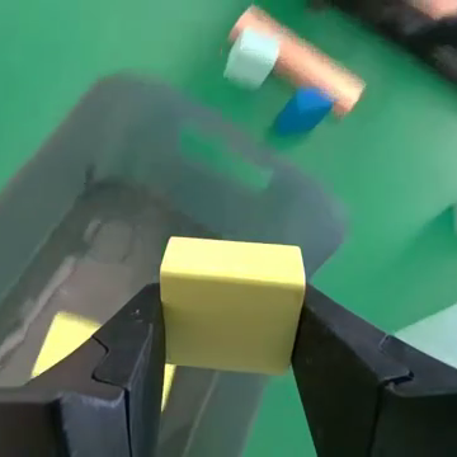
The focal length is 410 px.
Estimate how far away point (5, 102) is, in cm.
26.6
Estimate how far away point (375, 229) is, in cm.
32.0
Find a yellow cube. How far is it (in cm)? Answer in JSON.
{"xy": [232, 305], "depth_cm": 9.1}
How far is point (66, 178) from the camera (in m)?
0.256
